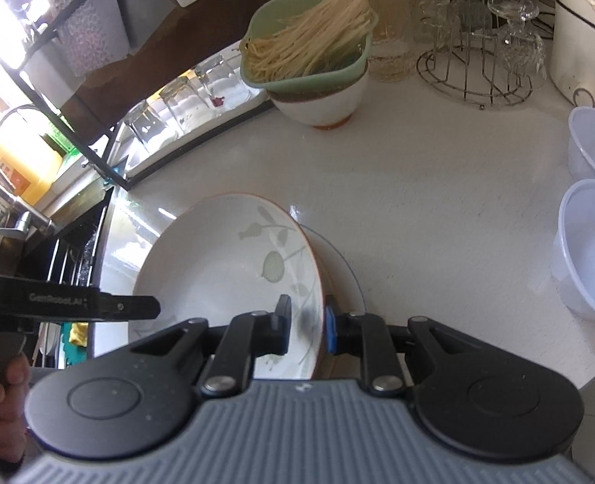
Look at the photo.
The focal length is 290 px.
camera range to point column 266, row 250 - 193 mm.
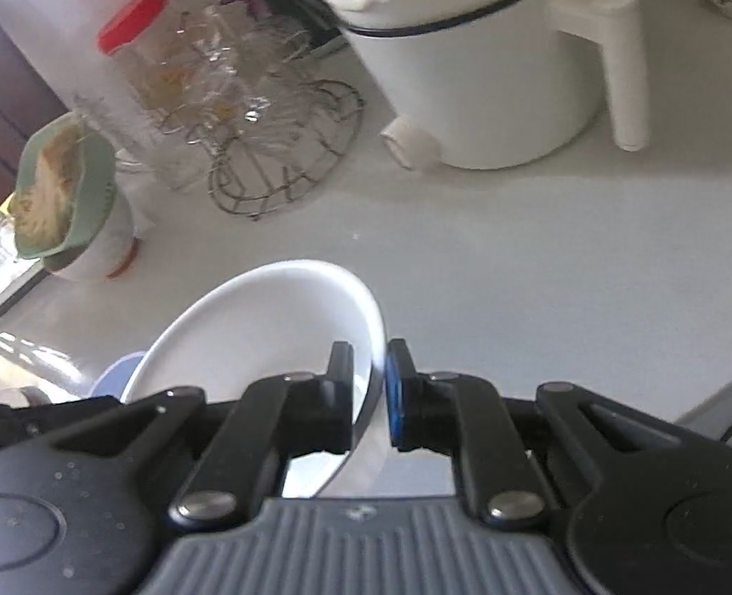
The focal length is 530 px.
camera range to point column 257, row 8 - 434 mm.
